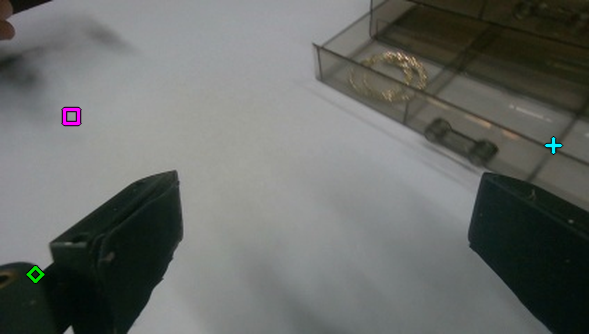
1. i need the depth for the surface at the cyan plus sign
The distance from the camera to the surface at the cyan plus sign comes out to 16.8 cm.
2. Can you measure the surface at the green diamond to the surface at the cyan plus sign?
Taking depth into account, the surface at the green diamond and the surface at the cyan plus sign are 22.5 cm apart.
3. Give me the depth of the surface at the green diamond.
The photo places the surface at the green diamond at a depth of 5.1 cm.
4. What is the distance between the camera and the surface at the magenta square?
The estimated depth of the surface at the magenta square from the camera is 24.7 cm.
